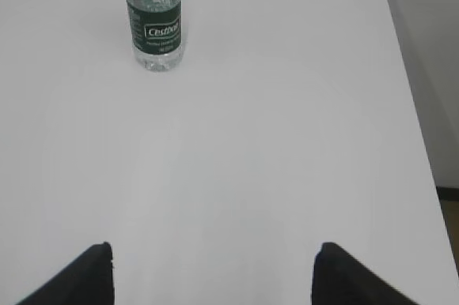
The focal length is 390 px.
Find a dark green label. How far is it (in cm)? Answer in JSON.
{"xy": [156, 31], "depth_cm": 41.8}
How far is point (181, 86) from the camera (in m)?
0.458
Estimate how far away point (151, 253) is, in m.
0.347
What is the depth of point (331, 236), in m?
0.367
